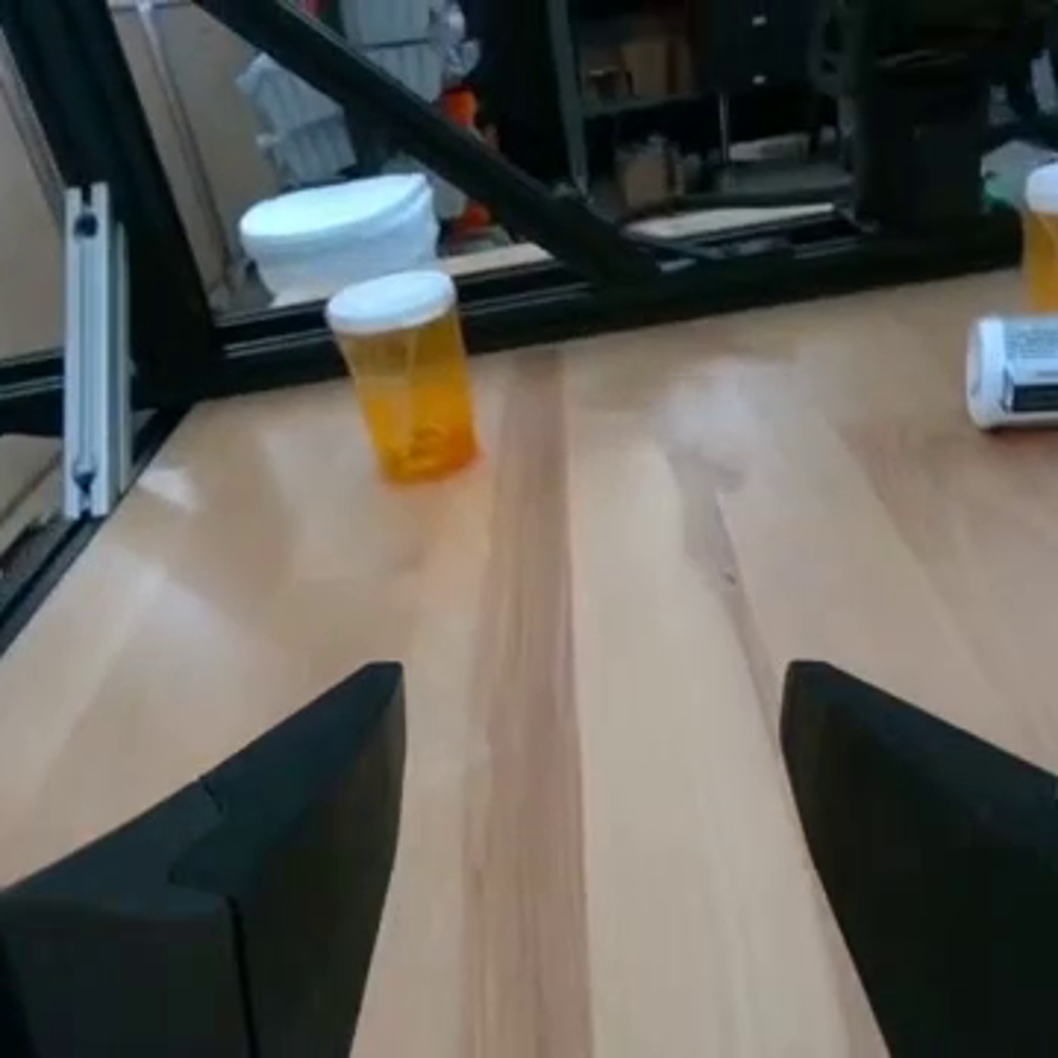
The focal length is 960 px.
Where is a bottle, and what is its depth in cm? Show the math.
Pixel: (404, 371)
Edges: (382, 279), (447, 474)
Size in pixels = √((447 - 382)² + (474 - 279)²) = 206 px
Physical size ≈ 7.3 cm
Distance = focal length × physical size / size in pixels = 960 × 7.3 / 206 = 34.0 cm
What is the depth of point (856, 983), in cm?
16.1
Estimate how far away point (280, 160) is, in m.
2.33
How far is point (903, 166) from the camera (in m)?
0.42
